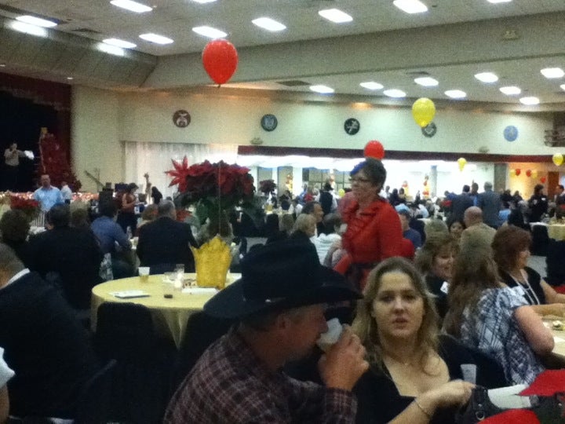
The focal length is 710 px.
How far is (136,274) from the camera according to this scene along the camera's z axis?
775 centimetres

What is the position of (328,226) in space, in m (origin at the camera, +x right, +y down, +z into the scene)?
(0.54, 0.17, 8.31)

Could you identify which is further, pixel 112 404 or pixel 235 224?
pixel 235 224

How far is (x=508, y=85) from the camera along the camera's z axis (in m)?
18.7

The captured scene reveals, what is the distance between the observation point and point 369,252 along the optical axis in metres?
4.25

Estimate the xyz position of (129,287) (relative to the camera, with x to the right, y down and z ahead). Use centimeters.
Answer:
(-113, 56, 527)

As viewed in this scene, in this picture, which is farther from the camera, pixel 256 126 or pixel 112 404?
pixel 256 126

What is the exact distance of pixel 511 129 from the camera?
23.0m

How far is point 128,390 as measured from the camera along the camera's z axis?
4.36 m

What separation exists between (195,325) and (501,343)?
1.60 m

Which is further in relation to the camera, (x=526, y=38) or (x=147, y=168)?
(x=147, y=168)

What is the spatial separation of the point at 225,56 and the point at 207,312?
724 cm

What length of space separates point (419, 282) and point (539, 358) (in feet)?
3.57

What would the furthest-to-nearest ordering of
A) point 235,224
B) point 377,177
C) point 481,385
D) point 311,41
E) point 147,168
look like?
point 147,168 > point 311,41 > point 235,224 > point 377,177 > point 481,385

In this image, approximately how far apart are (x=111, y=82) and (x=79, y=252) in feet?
37.4

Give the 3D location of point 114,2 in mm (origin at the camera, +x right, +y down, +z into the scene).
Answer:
(-2717, -3376, 11445)

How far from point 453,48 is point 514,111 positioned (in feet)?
35.5

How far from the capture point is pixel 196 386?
1501mm

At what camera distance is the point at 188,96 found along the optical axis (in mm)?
19266

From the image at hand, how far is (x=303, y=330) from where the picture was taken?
5.05ft

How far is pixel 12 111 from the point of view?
16203 millimetres

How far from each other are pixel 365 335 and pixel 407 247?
3.02 metres

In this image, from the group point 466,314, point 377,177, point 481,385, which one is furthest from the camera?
point 377,177
